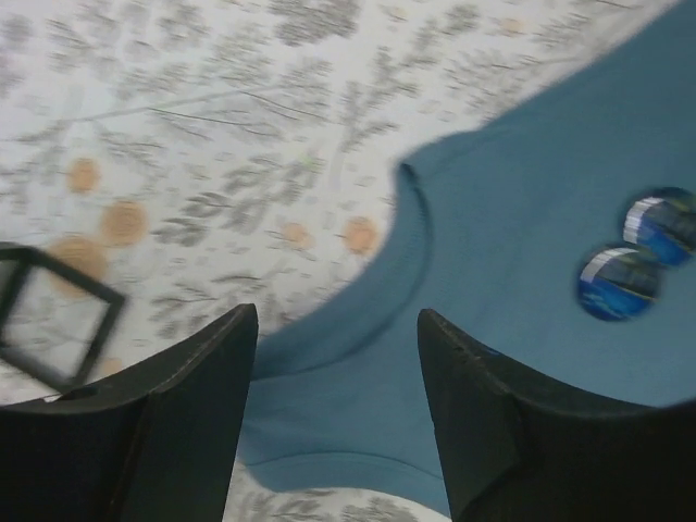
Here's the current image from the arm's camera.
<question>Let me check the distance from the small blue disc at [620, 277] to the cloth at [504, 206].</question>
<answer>7.2 cm.</answer>
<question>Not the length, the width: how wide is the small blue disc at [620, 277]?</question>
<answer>4.2 cm.</answer>
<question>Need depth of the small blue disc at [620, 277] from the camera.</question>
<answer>22.6 cm.</answer>
